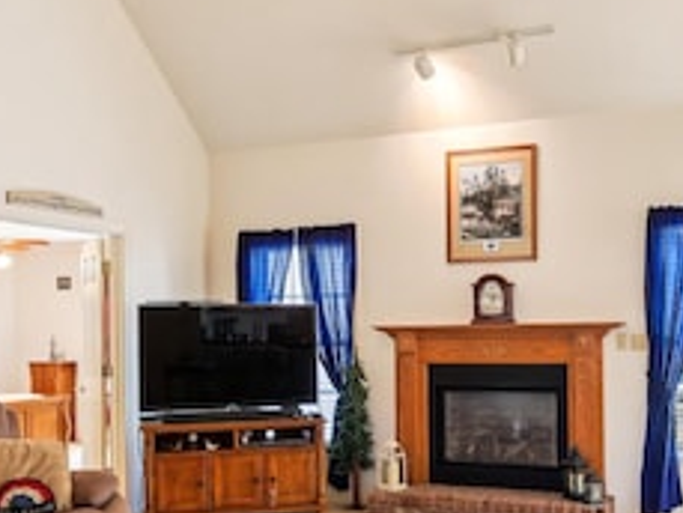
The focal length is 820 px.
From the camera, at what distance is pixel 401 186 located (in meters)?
6.47

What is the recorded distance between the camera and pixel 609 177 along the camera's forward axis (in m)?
5.77

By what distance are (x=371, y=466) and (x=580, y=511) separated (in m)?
1.70

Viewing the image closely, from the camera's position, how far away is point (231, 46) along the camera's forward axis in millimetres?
6283

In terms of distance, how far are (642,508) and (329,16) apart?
13.0 feet

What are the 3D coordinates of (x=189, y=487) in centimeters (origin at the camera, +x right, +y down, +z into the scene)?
(-104, 163, 562)

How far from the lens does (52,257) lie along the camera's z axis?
9514 millimetres

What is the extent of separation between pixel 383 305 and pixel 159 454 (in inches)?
79.9

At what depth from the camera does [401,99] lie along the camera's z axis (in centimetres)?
626

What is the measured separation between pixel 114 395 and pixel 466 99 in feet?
10.9

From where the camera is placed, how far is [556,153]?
19.5 ft

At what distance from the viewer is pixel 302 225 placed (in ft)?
22.3

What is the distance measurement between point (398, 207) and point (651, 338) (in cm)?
216

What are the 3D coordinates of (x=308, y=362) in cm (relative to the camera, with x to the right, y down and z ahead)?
(-23, 82, 610)

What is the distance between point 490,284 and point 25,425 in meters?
4.37

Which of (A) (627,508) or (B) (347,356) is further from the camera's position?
(B) (347,356)

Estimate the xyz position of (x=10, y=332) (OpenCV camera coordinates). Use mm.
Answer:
(-3813, 943, 9729)

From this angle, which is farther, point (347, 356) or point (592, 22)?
point (347, 356)

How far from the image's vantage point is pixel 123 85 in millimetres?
6201

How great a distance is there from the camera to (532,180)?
5982mm
